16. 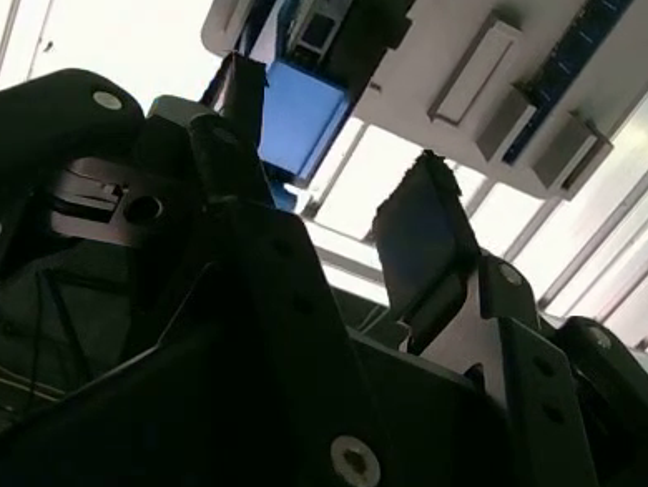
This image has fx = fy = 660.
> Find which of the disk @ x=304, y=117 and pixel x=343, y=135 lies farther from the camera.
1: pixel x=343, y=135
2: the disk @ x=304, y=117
1
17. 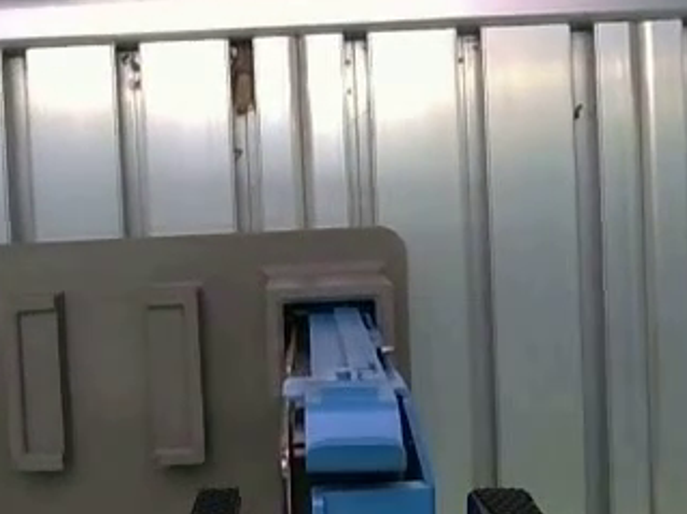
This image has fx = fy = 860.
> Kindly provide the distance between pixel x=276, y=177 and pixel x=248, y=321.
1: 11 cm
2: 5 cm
2
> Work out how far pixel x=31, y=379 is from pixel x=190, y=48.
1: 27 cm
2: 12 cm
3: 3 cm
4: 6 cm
2
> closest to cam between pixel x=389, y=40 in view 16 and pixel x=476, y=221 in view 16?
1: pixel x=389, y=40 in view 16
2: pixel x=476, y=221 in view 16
1
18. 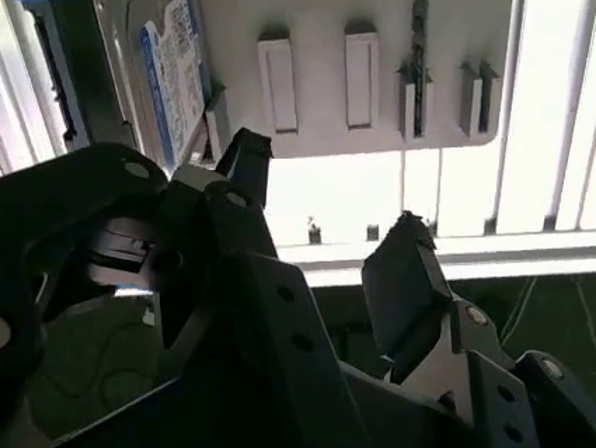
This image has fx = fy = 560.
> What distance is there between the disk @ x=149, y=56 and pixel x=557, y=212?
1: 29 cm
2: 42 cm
1
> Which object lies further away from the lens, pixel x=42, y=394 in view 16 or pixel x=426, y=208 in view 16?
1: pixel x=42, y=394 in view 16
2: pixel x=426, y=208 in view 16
1
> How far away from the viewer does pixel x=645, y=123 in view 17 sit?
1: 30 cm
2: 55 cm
1
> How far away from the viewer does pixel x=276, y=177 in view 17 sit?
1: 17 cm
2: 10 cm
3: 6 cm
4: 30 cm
4
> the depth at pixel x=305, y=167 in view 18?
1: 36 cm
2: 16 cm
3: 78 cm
1
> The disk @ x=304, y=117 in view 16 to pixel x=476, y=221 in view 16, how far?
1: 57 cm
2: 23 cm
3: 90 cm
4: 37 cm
2
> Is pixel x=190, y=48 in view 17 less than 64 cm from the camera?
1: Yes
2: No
1
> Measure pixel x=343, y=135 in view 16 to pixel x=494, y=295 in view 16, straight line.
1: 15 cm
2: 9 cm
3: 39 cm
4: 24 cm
4
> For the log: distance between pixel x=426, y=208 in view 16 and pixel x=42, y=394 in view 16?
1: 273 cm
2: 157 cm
2
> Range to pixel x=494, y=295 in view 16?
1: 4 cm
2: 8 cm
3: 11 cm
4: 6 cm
3
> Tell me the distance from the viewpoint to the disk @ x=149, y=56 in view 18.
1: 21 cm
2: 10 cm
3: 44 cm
1
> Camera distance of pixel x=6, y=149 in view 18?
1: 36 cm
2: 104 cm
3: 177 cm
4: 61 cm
1
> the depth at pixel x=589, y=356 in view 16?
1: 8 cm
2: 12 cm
2
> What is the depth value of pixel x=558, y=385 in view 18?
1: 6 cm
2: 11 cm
2
